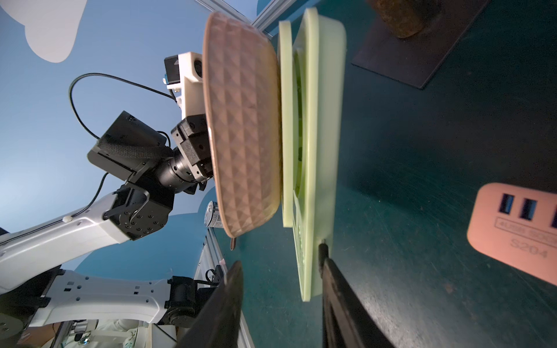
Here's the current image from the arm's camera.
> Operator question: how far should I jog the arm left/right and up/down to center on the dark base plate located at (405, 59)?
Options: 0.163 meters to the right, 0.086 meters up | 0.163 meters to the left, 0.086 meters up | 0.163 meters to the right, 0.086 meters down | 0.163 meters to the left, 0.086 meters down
0.163 meters to the right, 0.086 meters up
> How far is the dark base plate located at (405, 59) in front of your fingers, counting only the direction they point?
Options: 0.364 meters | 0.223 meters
0.223 meters
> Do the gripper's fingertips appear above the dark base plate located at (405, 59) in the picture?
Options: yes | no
no
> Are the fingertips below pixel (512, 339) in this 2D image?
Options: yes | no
no
